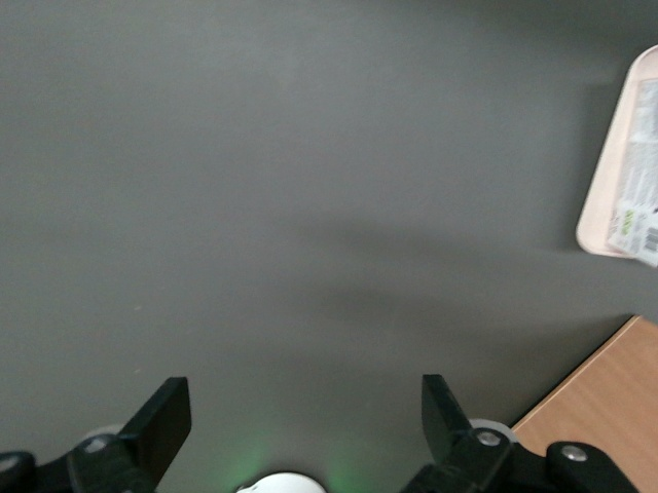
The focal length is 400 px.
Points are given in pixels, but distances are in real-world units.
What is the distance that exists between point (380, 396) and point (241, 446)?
0.26m

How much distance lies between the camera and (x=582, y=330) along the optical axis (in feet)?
1.98

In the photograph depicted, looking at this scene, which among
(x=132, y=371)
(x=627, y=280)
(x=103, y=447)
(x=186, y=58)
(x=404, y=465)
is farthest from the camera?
(x=404, y=465)

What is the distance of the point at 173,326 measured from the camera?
0.61 meters

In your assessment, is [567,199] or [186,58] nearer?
[186,58]

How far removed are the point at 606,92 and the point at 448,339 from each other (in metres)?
0.39

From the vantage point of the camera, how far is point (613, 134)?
0.51 m

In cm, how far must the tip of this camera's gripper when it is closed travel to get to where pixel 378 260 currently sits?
41.7

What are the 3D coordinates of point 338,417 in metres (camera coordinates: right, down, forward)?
(0.011, 0.275, 0.659)

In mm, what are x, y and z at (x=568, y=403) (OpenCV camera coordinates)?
(353, 227, 593)

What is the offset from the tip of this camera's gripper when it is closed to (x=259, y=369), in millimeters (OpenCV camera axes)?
(-103, 133, 467)

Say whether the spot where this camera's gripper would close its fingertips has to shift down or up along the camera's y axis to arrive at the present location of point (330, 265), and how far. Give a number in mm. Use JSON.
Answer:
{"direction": "up", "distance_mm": 33}

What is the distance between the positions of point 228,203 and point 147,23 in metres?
0.24

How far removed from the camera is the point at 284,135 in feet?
1.70

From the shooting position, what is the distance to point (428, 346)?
61.5 cm

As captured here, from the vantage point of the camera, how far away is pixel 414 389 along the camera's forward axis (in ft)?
2.10

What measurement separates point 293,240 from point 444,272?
0.22 metres

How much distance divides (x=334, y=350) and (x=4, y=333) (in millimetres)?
510

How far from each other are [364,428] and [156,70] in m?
0.61

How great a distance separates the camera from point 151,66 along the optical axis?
0.49m

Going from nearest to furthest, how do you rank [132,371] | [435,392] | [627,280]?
[435,392], [627,280], [132,371]

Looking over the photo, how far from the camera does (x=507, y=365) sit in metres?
0.62

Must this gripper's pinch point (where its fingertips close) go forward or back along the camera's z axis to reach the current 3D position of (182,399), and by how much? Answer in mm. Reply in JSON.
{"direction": "back", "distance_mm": 21}

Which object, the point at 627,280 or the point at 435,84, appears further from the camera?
the point at 627,280

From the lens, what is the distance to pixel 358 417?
2.160 ft

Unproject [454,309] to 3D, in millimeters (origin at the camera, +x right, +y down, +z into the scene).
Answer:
(183, 86, 594)

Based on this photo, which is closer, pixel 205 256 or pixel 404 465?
pixel 205 256
